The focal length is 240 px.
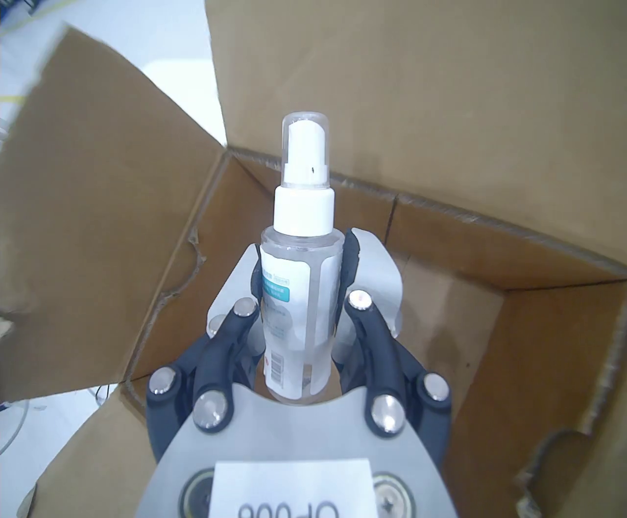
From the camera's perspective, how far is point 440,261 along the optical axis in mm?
256

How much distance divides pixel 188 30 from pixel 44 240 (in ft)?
2.168

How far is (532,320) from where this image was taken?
0.620 feet

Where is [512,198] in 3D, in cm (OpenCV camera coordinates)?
(11.4, -2.8, 12.1)

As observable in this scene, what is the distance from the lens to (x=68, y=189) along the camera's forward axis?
0.124 m

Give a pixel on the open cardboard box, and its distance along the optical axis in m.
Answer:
(441, 122), 0.117 m

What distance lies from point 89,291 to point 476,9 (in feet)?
0.838

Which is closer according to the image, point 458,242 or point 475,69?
point 475,69

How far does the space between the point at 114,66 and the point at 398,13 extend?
0.152m

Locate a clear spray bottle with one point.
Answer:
(302, 196)

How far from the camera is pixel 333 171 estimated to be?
0.168 m

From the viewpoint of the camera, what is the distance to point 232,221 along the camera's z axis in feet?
0.785

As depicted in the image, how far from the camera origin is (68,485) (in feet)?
0.469

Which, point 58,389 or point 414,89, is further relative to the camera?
point 58,389

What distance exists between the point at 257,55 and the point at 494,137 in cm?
14.5

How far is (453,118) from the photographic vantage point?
11.4cm

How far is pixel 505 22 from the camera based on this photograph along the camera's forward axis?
0.083 m

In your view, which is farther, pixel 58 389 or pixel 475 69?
pixel 58 389

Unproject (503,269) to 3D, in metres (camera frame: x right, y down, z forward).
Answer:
(0.171, 0.017, 0.190)
